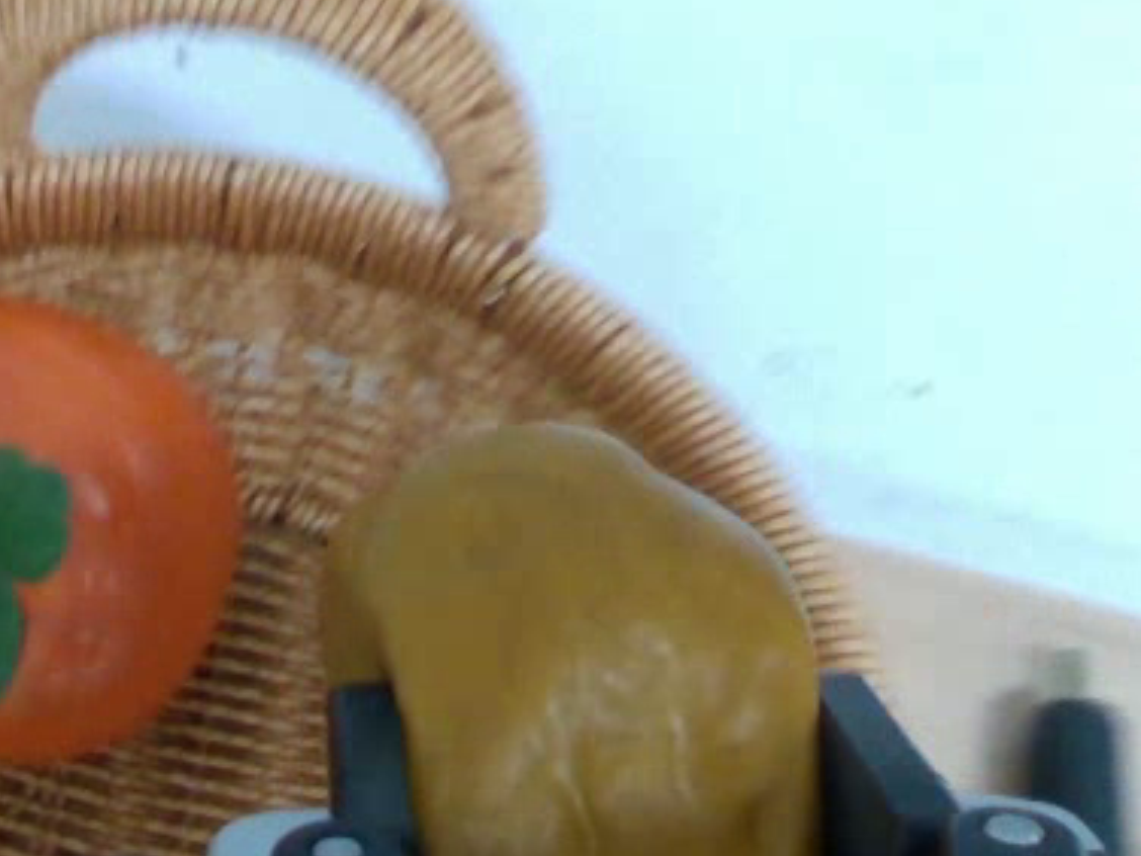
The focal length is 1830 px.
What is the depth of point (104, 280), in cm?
34.9
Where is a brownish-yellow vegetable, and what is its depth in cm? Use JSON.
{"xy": [590, 638], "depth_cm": 17.3}
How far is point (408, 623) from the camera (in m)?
0.182
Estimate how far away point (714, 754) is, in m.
0.169
